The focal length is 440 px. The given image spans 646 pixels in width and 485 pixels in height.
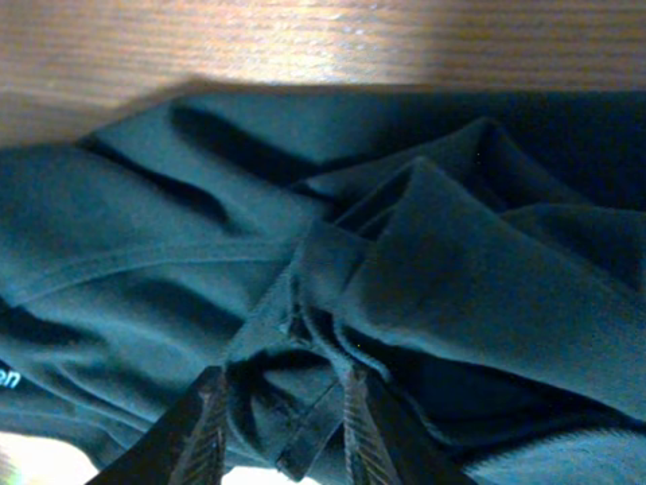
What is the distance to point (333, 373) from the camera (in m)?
0.137

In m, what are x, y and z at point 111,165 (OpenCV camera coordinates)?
(-0.079, -0.029, 0.156)

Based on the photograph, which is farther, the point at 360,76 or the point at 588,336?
the point at 360,76

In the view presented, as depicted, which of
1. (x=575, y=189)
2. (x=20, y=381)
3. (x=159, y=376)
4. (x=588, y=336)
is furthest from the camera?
(x=20, y=381)

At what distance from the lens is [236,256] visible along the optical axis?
0.491 ft

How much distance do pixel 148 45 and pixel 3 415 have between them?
0.574ft

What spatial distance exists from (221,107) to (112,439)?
14.7 cm

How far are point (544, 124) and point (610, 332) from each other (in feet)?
0.221

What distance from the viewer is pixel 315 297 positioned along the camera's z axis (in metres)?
0.117

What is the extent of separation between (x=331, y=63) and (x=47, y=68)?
0.120 metres

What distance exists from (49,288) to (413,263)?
0.432 feet

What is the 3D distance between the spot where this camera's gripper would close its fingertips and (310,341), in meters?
0.036

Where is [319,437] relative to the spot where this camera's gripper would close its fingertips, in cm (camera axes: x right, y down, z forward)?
(0.7, 2.9, 4.8)

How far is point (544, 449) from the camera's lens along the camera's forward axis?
0.112 meters

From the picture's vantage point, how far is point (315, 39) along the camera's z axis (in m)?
0.146

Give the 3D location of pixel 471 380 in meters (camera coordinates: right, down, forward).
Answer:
(0.038, 0.036, 0.117)

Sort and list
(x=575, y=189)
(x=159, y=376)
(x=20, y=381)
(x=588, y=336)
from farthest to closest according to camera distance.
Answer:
(x=20, y=381)
(x=159, y=376)
(x=575, y=189)
(x=588, y=336)

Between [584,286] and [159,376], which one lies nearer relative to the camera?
[584,286]

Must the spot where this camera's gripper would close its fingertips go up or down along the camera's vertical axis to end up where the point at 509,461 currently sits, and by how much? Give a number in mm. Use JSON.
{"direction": "down", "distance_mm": 22}

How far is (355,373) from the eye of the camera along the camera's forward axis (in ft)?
0.294

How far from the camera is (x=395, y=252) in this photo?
10.7 centimetres

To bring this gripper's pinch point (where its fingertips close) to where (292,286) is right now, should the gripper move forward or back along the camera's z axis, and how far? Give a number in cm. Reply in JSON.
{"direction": "forward", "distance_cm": 2.8}

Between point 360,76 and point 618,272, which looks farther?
point 360,76

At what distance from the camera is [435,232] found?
0.353 ft

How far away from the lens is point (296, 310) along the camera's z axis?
127 millimetres

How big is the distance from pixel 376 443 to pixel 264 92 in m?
0.124

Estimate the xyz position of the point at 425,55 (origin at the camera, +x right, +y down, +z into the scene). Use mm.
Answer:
(32, -59, 140)
